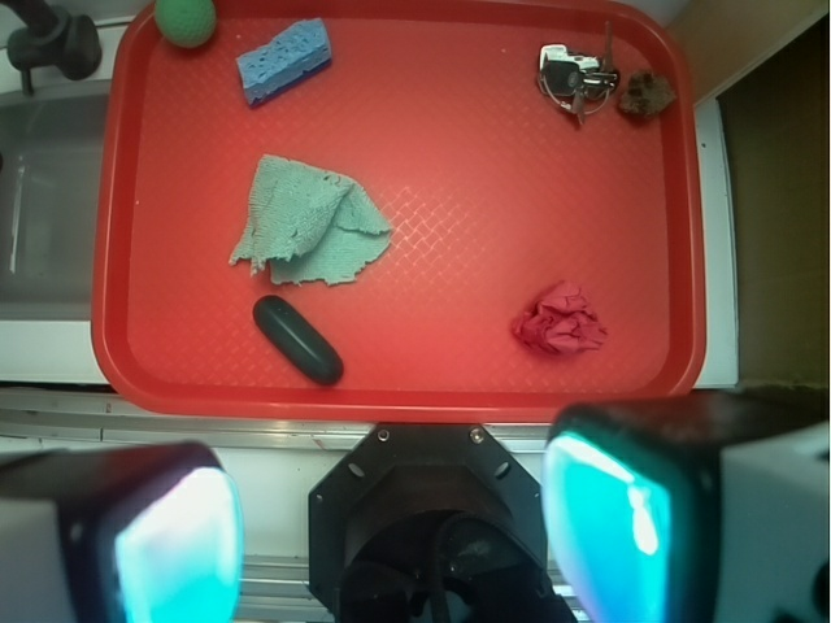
<question>How big is the sponge near (283,59) along its longest side? A rough figure will do. Say it as you would aloud.</question>
<answer>Sixty-five millimetres</answer>
<question>For a two-finger grasp, how wide is the sponge near (283,59)? A rough figure will do. Say it as you would aloud.</question>
<answer>Thirty millimetres</answer>
<question>what is distance of the sponge near (283,59) to the camera
A rough figure will do. Say it as you would aloud.</question>
<answer>Two hundred seventy-eight millimetres</answer>
